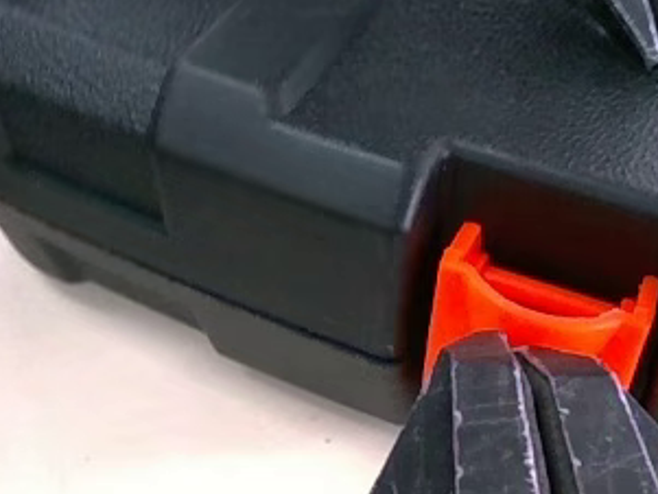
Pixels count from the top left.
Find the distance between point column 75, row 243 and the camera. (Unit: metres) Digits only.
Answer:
0.157
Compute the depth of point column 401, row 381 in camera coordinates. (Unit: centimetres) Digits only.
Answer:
13.8
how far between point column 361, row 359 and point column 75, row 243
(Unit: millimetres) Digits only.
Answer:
55
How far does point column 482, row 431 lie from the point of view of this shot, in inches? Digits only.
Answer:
2.8
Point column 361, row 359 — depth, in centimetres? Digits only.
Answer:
13.7
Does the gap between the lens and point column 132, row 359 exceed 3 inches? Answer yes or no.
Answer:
Yes
